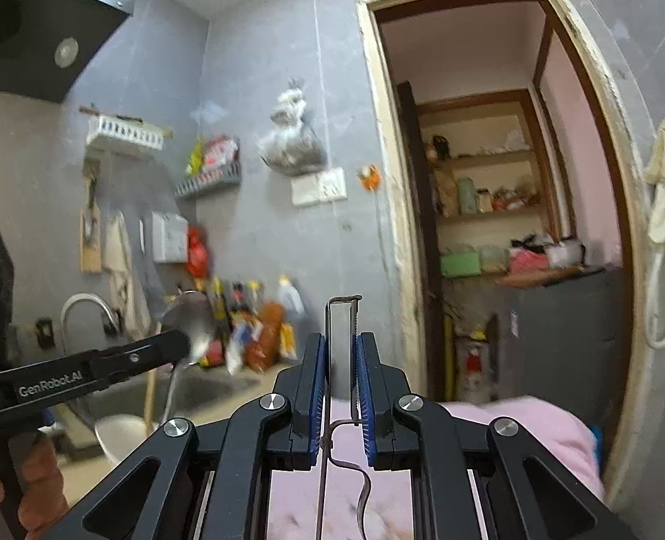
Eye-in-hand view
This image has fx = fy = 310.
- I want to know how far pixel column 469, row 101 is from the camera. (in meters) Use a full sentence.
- Seen from the camera, pixel column 469, row 101 lies at a depth of 1.78 metres.
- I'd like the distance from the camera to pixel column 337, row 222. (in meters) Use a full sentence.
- Pixel column 337, row 222 sits 0.89 metres from the camera.
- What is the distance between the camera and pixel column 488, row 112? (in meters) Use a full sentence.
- From where the picture was taken, pixel column 488, row 112 is about 1.81 metres away.
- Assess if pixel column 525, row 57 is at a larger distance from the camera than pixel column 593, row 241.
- yes
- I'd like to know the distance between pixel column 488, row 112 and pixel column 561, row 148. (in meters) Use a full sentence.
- The distance of pixel column 488, row 112 from pixel column 561, row 148 is about 0.64 metres.
